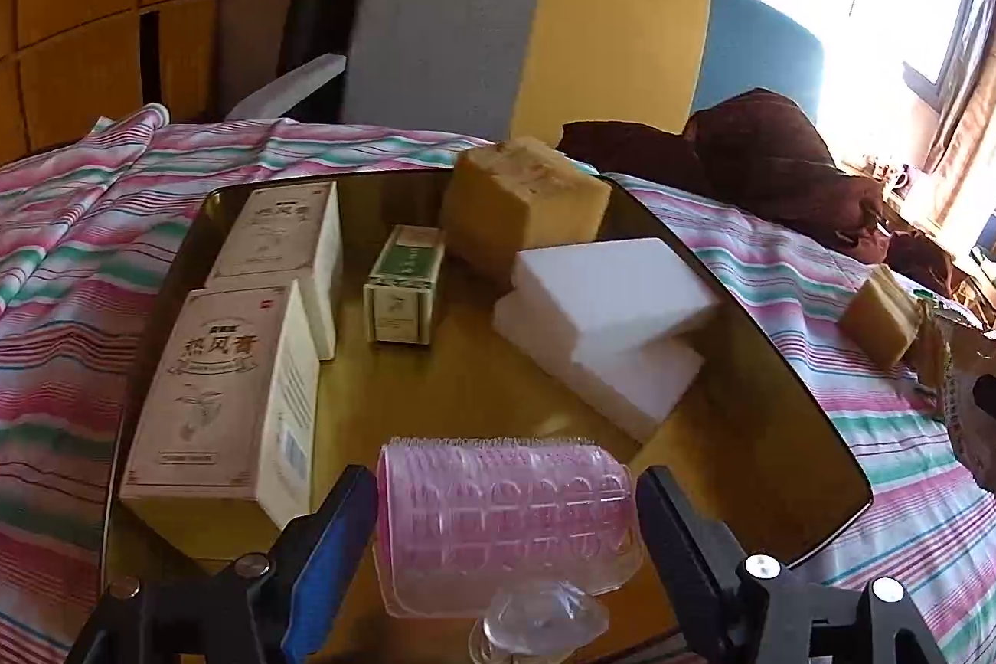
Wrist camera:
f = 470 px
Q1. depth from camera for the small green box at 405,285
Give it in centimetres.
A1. approximately 21 centimetres

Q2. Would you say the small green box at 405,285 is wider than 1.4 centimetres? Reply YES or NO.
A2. YES

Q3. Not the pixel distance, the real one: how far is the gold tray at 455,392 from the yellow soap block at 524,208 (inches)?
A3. approximately 4 inches

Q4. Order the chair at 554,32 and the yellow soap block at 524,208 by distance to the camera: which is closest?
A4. the yellow soap block

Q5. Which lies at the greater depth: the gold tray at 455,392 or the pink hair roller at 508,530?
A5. the gold tray

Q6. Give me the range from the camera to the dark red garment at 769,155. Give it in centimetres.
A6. approximately 48 centimetres

